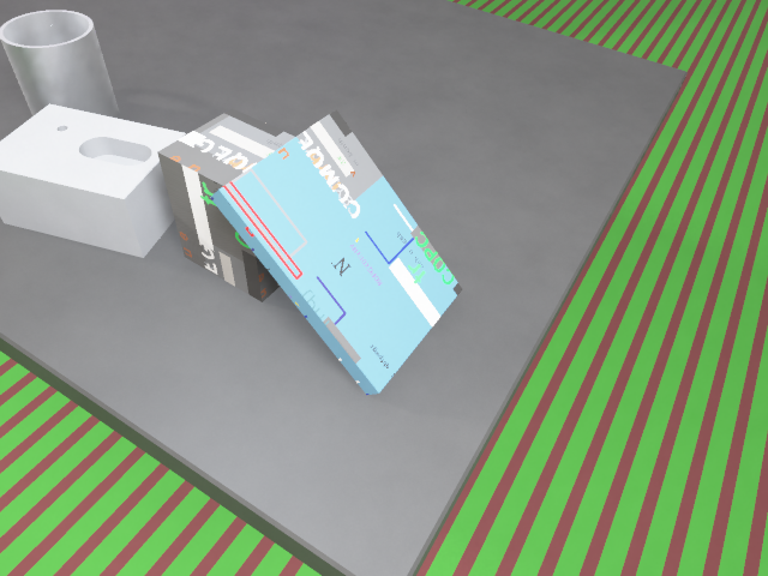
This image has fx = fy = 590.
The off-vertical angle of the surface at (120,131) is 90 deg.
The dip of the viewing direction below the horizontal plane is 47 deg.
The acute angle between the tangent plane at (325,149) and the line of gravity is 48 deg.
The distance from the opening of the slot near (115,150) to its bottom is 1.5 centimeters.
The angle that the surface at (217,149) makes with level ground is 0 deg.
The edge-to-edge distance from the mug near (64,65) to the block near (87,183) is 3.6 centimeters.
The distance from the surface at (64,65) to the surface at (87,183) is 14.4 centimeters.
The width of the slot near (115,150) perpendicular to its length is 2.6 centimeters.
